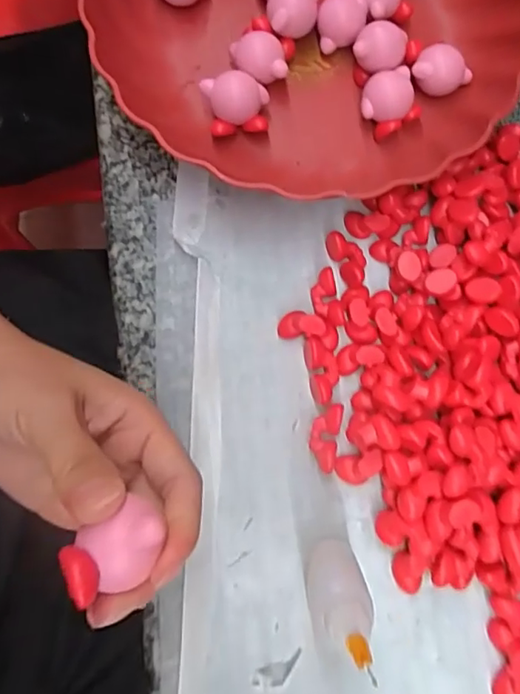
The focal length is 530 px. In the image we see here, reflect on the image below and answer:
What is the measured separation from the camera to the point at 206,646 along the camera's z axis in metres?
0.271

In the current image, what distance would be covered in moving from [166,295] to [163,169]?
0.072m

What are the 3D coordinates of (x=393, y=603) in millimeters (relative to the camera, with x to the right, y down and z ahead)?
(63, 112, 271)

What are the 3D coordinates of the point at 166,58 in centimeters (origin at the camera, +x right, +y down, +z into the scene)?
(-5.7, -17.3, 29.8)

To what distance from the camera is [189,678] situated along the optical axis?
10.64 inches

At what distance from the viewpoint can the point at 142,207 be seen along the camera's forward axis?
29.2 cm

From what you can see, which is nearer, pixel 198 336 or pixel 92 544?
pixel 92 544

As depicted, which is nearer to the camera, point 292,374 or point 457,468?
point 457,468

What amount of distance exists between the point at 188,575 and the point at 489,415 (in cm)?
15.6

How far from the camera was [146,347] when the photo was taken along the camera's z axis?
28.5 cm

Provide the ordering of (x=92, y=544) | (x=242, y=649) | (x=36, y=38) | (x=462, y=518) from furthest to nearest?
(x=36, y=38)
(x=242, y=649)
(x=462, y=518)
(x=92, y=544)

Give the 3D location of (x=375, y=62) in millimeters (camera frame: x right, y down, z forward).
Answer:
(66, -162, 275)

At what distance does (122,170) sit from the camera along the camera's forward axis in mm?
294

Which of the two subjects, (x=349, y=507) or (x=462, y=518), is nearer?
(x=462, y=518)

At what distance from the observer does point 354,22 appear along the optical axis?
282mm

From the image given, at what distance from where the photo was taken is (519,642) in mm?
260

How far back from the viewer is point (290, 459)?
0.909 feet

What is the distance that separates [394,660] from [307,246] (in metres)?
0.195

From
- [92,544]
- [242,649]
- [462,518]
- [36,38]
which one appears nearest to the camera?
[92,544]

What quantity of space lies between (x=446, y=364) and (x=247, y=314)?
10.4 cm

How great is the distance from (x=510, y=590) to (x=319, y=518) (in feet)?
0.299

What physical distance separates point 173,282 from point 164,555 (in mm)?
137

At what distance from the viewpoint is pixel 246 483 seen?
0.276 meters
